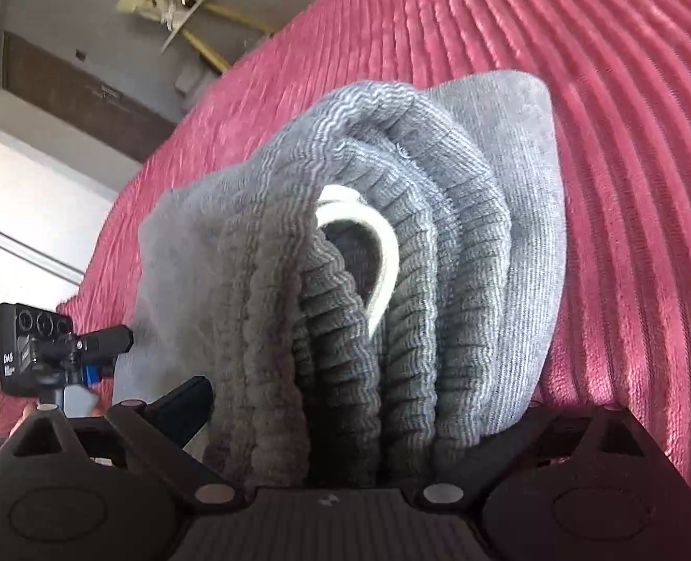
- which one is more distant the spot at pixel [71, 75] or the spot at pixel [533, 55]
- the spot at pixel [71, 75]
- Say how far the spot at pixel [578, 245] is from the spot at pixel [71, 75]. Round it.
- about 341 cm
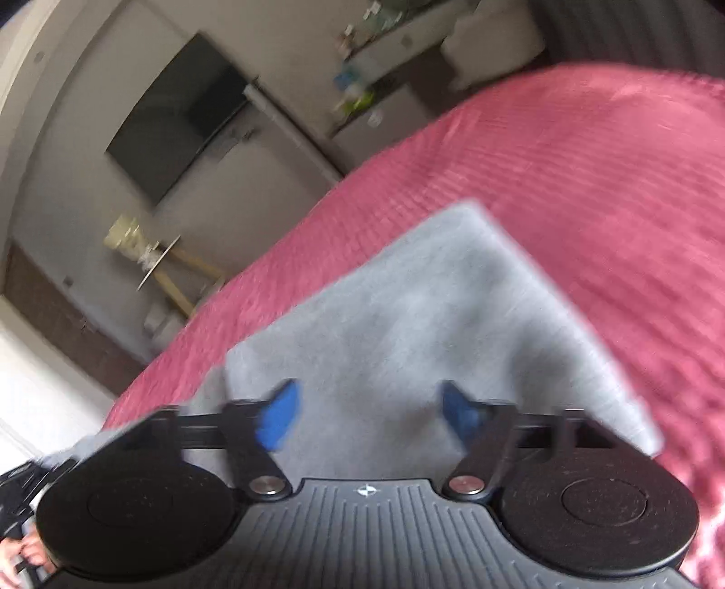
- which one is more distant the spot at pixel [471, 239] or the spot at pixel [292, 165]
- the spot at pixel [292, 165]
- Say how far the spot at pixel [292, 165] is from the spot at pixel [557, 431]. Round it.
- about 196 cm
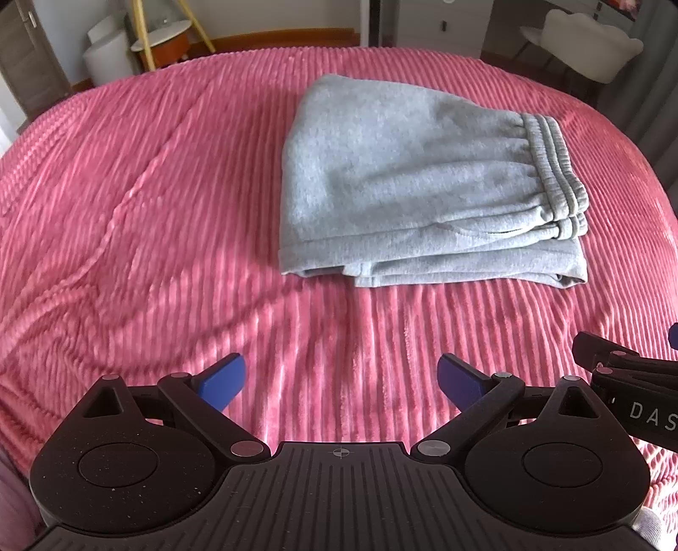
- which one is more distant the spot at pixel [154, 87] or the spot at pixel [477, 305]
- the spot at pixel [154, 87]
- Say how far the spot at pixel [538, 204] is from the spot at pixel [553, 284]. Round it.
- about 9 cm
